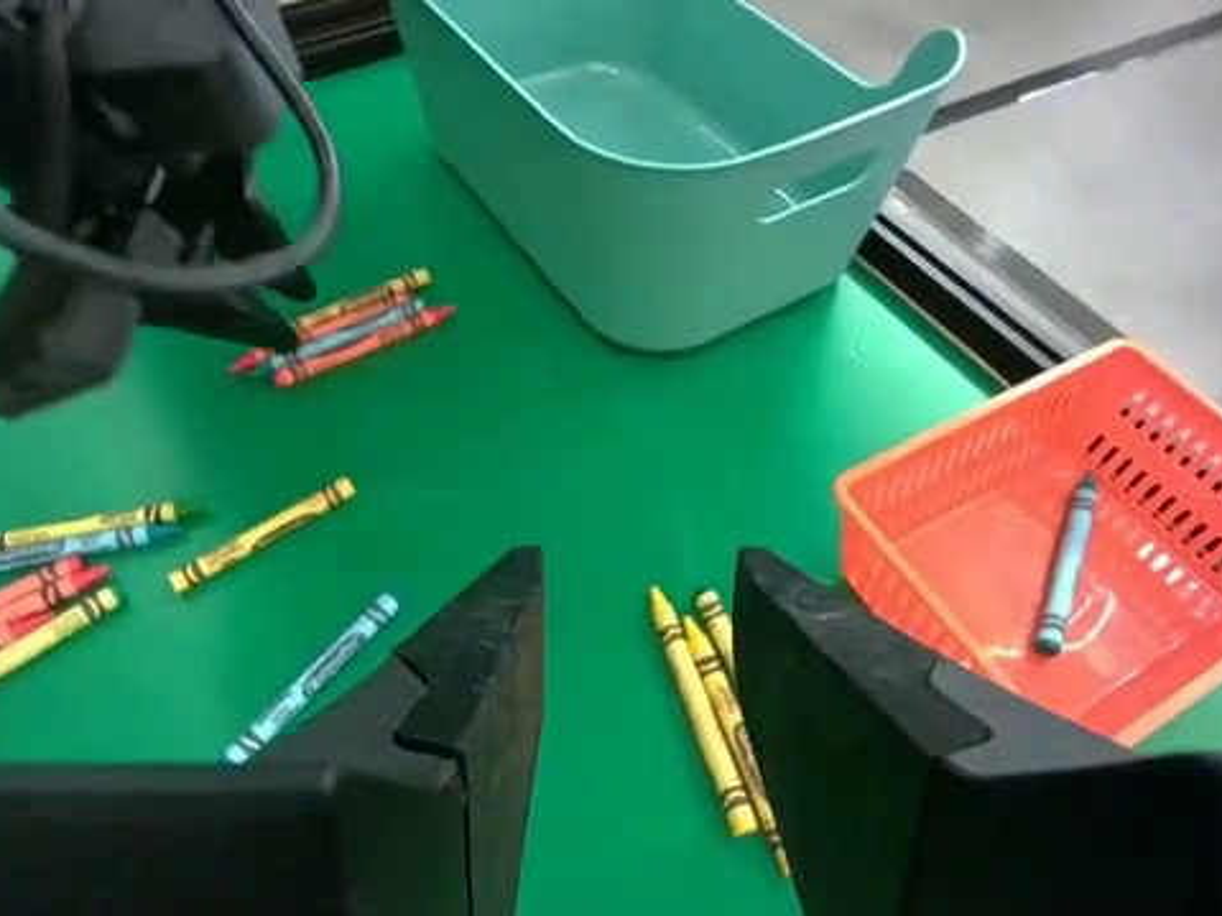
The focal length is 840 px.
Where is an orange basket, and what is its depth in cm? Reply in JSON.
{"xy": [1093, 552], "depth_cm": 33.1}
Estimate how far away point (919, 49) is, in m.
0.365
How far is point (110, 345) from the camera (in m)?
0.242
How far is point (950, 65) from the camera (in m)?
0.336
